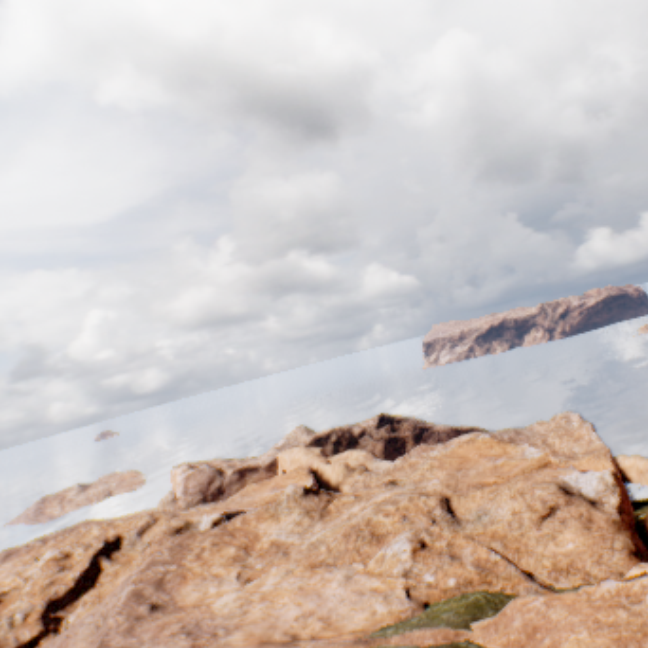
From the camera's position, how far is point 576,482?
44108mm

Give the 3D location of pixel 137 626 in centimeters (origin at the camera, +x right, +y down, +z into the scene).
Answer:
(-1097, 1860, 4463)

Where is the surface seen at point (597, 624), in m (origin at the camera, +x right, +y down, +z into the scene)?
(10.66, 11.33, 23.81)

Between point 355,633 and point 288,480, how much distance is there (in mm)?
51670

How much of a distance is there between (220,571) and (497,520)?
21823 millimetres

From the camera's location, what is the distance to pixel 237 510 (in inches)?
2721

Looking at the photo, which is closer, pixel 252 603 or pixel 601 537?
pixel 601 537

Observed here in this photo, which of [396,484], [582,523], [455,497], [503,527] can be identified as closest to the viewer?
[582,523]

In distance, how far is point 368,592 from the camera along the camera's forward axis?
127 feet

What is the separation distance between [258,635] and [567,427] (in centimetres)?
5348

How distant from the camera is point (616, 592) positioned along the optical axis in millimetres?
25313

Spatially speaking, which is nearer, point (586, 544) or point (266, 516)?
point (586, 544)

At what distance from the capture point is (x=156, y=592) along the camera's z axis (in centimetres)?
5023

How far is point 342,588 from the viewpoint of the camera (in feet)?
132

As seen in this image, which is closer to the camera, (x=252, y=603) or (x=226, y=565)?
(x=252, y=603)

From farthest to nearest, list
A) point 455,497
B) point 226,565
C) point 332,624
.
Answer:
point 226,565 → point 455,497 → point 332,624

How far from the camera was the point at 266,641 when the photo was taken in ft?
117

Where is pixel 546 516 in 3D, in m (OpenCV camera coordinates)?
(15.29, 12.78, 41.30)

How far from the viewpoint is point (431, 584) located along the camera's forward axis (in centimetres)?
3822

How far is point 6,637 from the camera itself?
185 ft

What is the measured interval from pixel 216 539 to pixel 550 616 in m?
38.7

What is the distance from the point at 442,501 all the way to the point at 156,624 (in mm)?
20236

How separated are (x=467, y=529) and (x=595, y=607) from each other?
20.4 meters
